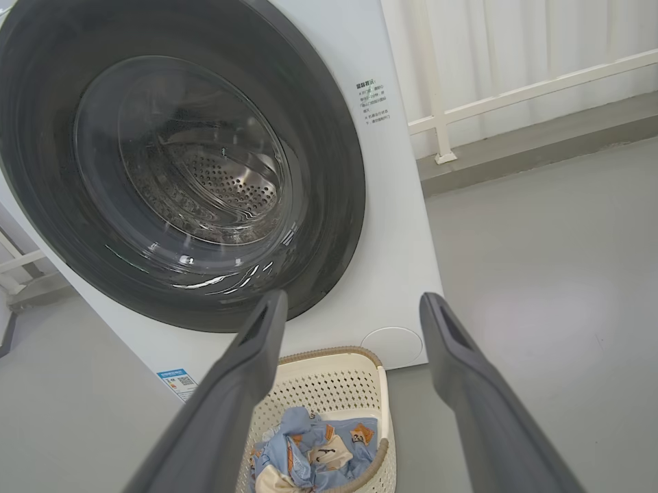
Question: Compute the norm of the vector from the surface at (517,181) to the white railing @ (555,81). Use cm. Answer in a sentence.
Answer: I'd say 34.3 cm.

Question: Compute the norm of the vector from the surface at (10,250) to the surface at (221,31). Use cm. Answer in a sentence.
Answer: I'd say 143.4 cm.

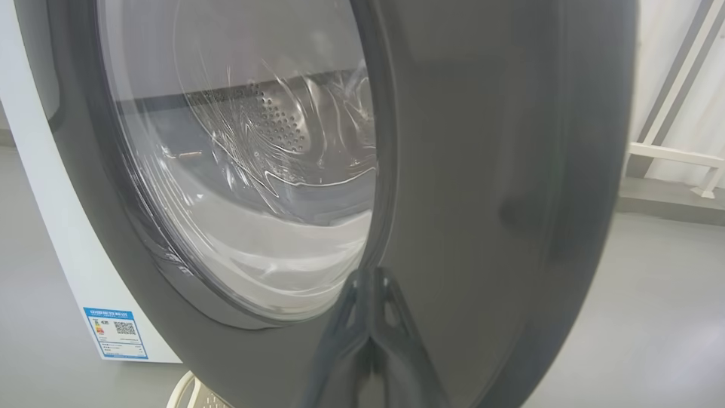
Question: Compute the norm of the vector from the surface at (705,176) to the surface at (212,366). Use cm. Answer in a sentence.
Answer: I'd say 165.1 cm.

Question: Compute the norm of the vector from the surface at (447,157) to the surface at (19,42). Use cm. Answer in a sentence.
Answer: I'd say 40.0 cm.

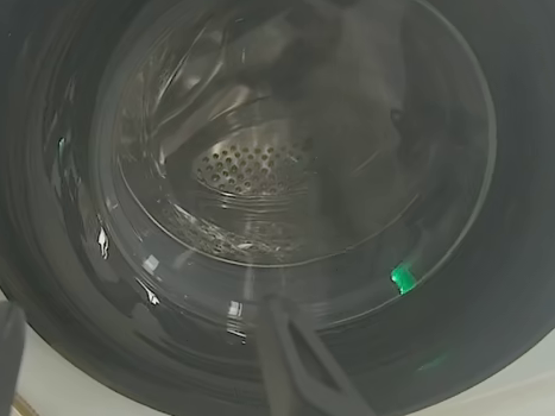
Question: Compute the norm of the vector from the surface at (510,1) to the surface at (57,140). Use cm. Answer in a sentence.
Answer: I'd say 29.2 cm.

Question: Compute the norm of the vector from the surface at (216,60) to the surface at (525,89). Use cm. Answer in a sentence.
Answer: I'd say 20.0 cm.

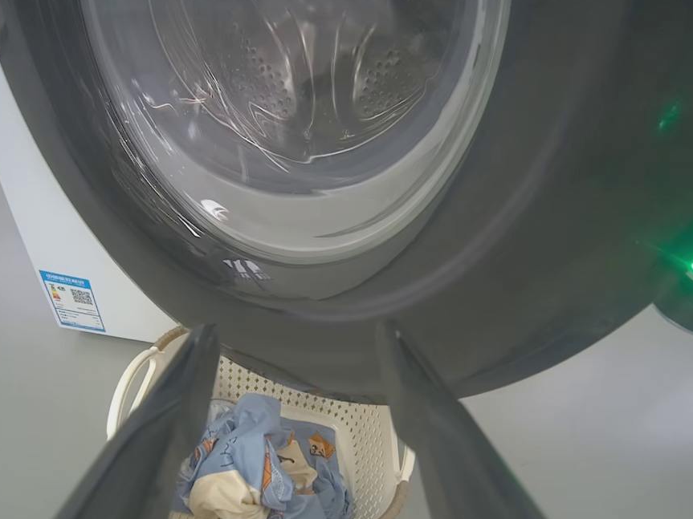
Question: Compute the norm of the vector from the surface at (331,461) to the basket @ (390,496). Use cm. Answer in a sentence.
Answer: I'd say 12.3 cm.

Question: Compute the norm of the vector from the surface at (231,464) to the surface at (297,482). Use cm. Answer in a sentence.
Answer: I'd say 9.0 cm.

